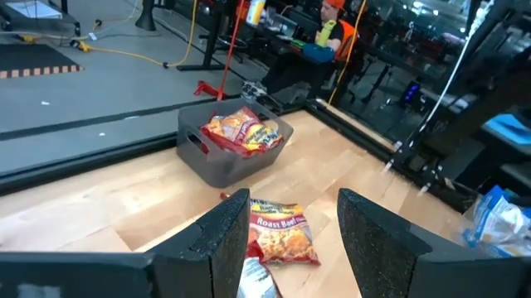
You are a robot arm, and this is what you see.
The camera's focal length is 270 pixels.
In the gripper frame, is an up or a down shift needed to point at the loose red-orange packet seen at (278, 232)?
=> It's down.
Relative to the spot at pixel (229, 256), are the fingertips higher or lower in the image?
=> The fingertips are higher in the image.
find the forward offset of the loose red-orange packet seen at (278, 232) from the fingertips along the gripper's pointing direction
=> 21.4 cm ahead.
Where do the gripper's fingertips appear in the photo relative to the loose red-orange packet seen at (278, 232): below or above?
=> The gripper's fingertips appear above the loose red-orange packet seen at (278, 232) in the photo.
